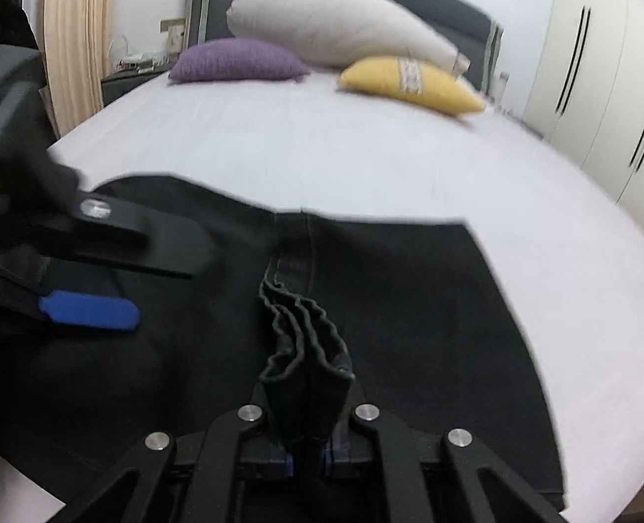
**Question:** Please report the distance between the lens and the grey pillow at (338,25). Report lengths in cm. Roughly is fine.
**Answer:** 96

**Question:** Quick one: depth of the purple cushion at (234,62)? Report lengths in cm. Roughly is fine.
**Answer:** 73

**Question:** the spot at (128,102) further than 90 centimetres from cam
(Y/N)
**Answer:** N

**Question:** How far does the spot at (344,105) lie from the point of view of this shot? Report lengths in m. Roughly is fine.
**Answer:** 0.66

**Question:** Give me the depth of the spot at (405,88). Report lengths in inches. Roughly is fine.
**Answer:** 30

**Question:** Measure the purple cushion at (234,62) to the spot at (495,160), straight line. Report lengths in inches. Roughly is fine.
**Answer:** 29

